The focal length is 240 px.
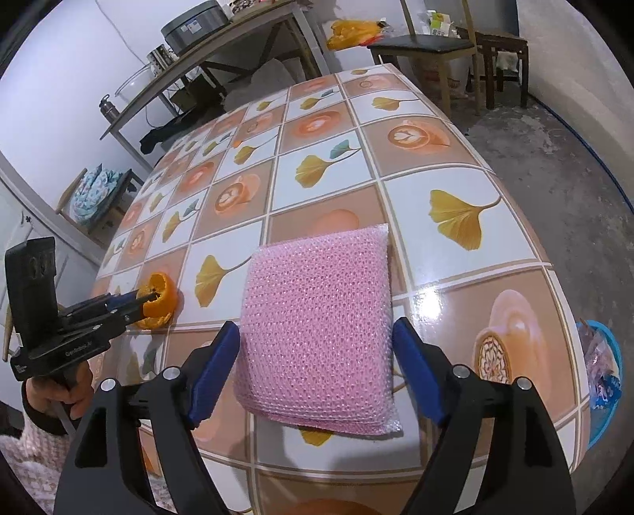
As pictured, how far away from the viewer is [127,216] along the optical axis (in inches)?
15.83

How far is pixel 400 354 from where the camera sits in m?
0.09

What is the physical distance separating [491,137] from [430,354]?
45.33 inches

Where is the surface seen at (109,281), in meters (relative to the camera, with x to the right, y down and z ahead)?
(-0.334, 0.032, 0.291)

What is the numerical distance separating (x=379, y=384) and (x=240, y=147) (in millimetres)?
348

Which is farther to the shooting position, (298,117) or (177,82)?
(177,82)

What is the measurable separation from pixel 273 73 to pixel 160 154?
2.885ft

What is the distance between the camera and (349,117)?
0.25 metres

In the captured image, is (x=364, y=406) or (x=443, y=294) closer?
(x=364, y=406)

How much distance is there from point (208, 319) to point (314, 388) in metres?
0.11

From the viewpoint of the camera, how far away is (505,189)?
14.7 centimetres

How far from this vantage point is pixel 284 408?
9.9cm

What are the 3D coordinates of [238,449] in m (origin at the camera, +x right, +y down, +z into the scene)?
(-0.044, 0.107, 0.104)

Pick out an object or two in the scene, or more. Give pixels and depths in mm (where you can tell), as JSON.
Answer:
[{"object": "blue bin", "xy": [604, 380]}, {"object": "pink sponge", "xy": [317, 329], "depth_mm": 109}]

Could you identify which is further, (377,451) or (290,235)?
(290,235)

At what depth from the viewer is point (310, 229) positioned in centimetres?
18.0

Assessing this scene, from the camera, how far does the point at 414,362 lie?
80mm

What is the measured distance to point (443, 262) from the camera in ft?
0.41
